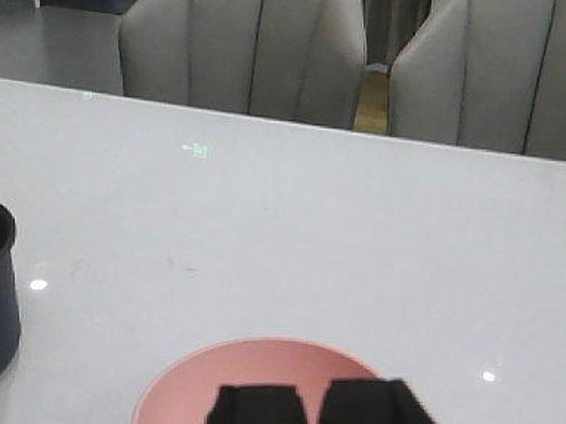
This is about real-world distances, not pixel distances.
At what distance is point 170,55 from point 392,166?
2.119 ft

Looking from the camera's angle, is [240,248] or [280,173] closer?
[240,248]

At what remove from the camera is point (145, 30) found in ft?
4.270

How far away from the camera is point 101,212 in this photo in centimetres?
69.7

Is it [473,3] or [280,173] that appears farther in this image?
[473,3]

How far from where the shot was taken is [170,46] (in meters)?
1.329

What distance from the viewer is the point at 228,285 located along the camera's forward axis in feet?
1.915

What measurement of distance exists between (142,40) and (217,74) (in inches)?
5.85

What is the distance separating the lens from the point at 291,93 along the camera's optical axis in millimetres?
1328

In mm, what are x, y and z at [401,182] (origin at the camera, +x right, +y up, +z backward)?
(129, 32, -787)

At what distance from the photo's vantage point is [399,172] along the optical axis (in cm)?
81.4

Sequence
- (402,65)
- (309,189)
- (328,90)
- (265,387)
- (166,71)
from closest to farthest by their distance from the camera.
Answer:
(265,387) → (309,189) → (402,65) → (328,90) → (166,71)

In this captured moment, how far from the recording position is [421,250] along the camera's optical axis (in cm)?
64.8

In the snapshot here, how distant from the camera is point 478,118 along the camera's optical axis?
4.022ft

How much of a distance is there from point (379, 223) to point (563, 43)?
667 millimetres

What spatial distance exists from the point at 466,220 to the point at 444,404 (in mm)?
282

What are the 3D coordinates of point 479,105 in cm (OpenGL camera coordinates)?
(33.1, 17.9, -121.9)

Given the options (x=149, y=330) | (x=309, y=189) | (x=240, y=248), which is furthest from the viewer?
(x=309, y=189)

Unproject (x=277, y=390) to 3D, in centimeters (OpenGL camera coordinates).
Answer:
(-0.1, -2.8, -11.2)

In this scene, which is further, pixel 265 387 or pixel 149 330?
pixel 149 330

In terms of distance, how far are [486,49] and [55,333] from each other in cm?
91.6

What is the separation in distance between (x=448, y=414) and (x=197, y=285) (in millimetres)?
229

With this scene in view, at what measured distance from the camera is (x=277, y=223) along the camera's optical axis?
686 mm
